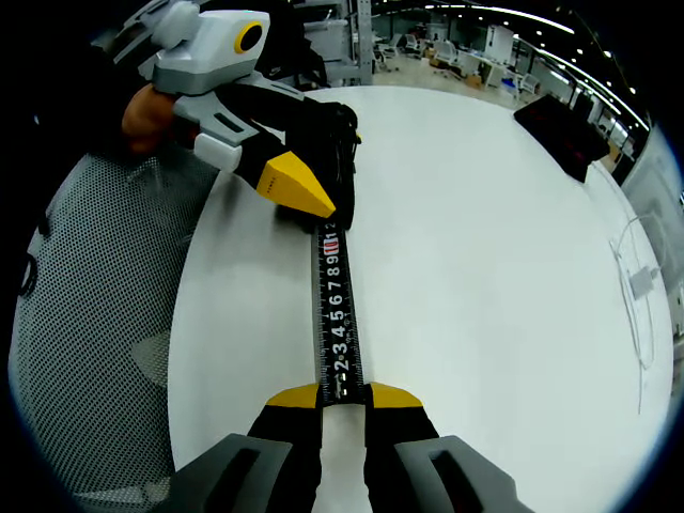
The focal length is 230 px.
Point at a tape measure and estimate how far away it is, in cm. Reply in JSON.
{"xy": [340, 371], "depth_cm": 10.9}
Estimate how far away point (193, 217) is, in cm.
21.8
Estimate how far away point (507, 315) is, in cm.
14.0
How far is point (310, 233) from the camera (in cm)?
18.1
